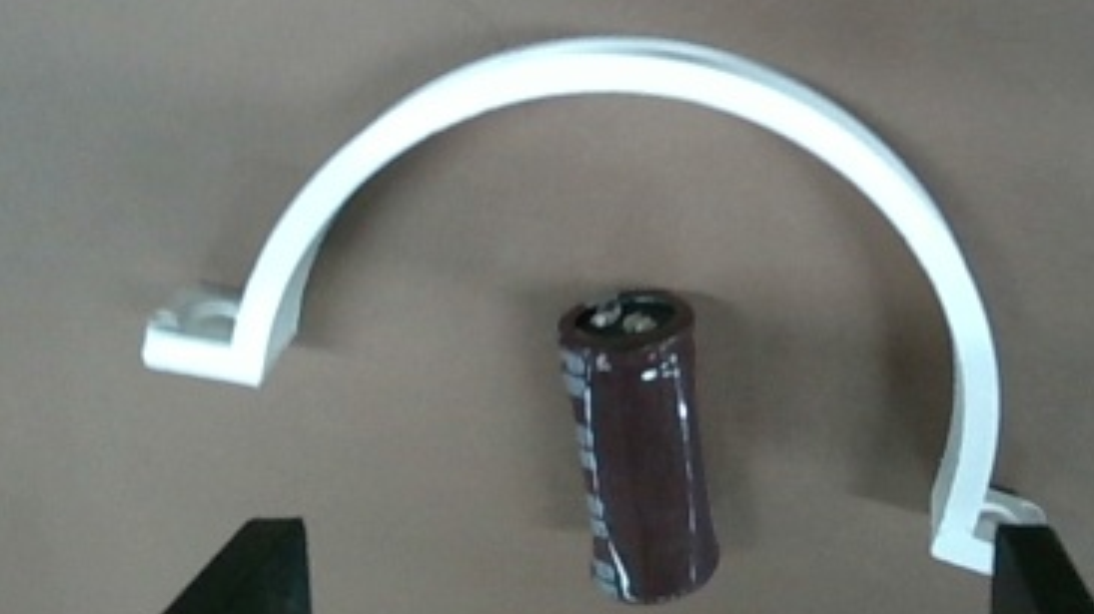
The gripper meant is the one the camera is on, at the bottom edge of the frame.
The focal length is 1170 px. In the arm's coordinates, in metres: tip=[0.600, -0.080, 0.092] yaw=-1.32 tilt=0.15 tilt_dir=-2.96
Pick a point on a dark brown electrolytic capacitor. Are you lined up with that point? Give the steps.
Dark brown electrolytic capacitor: at (642, 444)
Spot straight below the gripper: (676, 362)
Error right in the image ≈ -0.007 m
Error up in the image ≈ -0.017 m
Image right, in the arm's axes = (cos(yaw), sin(yaw)) = (cos(-1.32), sin(-1.32)) = (0.248, -0.969)
Image up, in the arm's axes = (-sin(yaw), cos(yaw)) = (0.969, 0.248)
Move = error right × image right + error up × image up = -0.007 × (0.248, -0.969) + (-0.017) × (0.969, 0.248) = (-0.018, 0.003) m
New position = tip + move = (0.600, -0.080) + (-0.018, 0.003) = (0.582, -0.077) m
Length of the move = √((-0.018)² + 0.003²) = 0.018 m
Lined up (within 0.02 m)? 0.018 < 0.02, so yes
